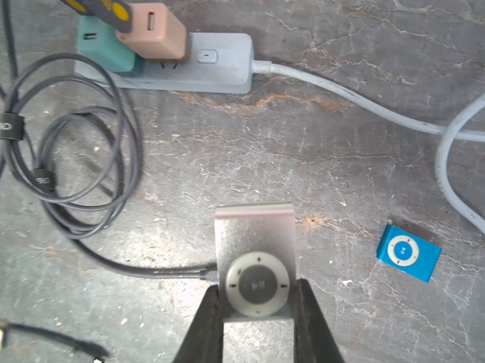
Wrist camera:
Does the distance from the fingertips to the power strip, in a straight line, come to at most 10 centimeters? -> Nope
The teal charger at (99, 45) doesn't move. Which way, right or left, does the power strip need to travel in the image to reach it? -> Left
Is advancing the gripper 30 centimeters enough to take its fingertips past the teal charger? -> Yep
